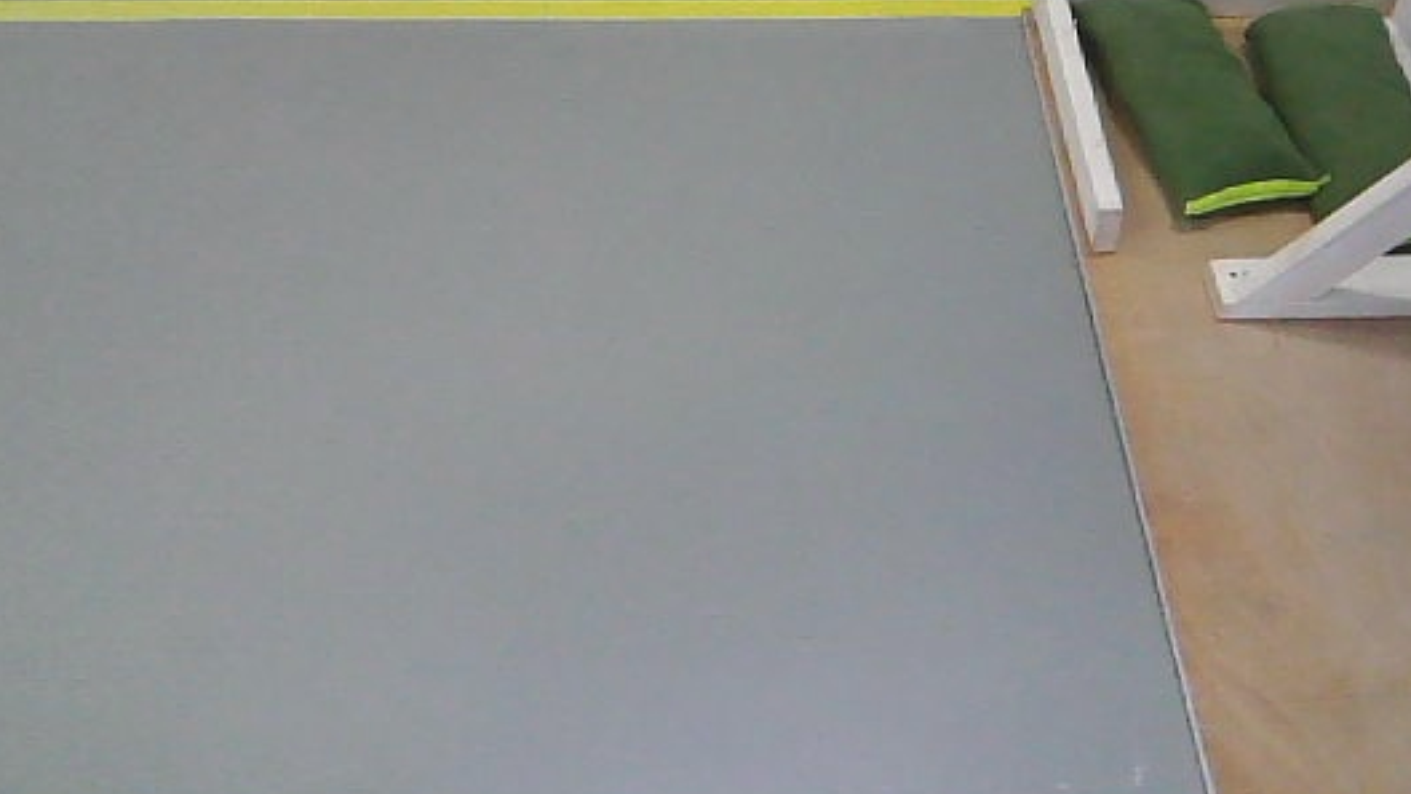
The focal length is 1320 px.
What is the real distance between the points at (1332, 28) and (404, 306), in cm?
140.3
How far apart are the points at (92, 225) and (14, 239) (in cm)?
9.7
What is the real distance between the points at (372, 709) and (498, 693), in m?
0.132
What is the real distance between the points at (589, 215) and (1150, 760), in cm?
103.2
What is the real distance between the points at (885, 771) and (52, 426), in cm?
109.8
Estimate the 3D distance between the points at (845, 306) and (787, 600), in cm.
44.4
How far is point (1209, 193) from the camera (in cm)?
175.5
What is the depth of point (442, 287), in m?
1.734
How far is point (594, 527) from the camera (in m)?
1.506
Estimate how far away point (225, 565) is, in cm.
149.7
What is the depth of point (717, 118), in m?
1.955
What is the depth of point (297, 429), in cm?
161.4
